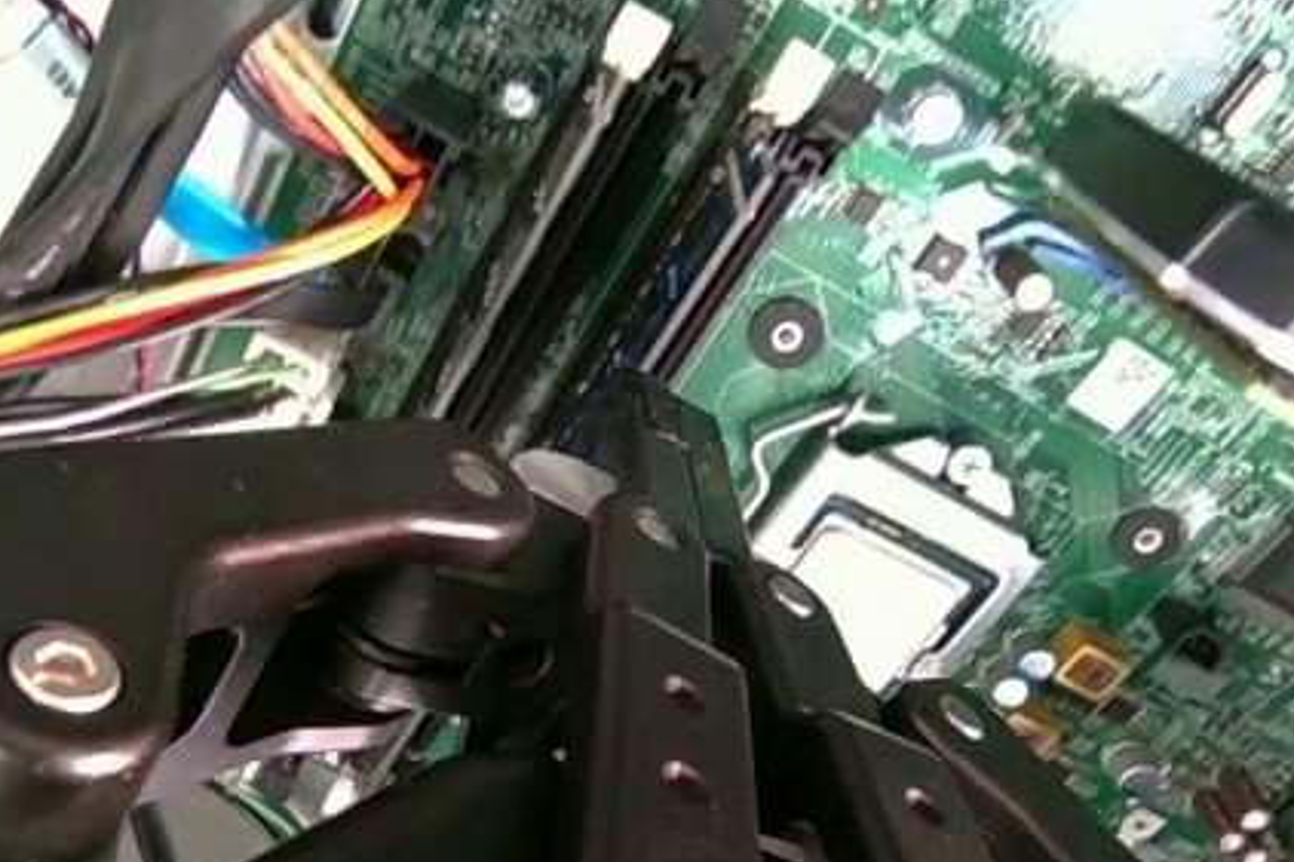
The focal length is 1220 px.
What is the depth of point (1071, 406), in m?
0.197
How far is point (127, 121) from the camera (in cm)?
11.8
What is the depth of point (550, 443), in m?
0.199
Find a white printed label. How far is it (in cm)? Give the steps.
Position in the image: (1126, 378)
Edge pixels: (1094, 421), (1147, 354)
Size in the image = √((1147 − 1094)² + (421 − 354)²) = 85 px
Physical size ≈ 1.3 cm
Distance = focal length × physical size ÷ size in the image = 1220 × 1.3 ÷ 85 = 18.7 cm
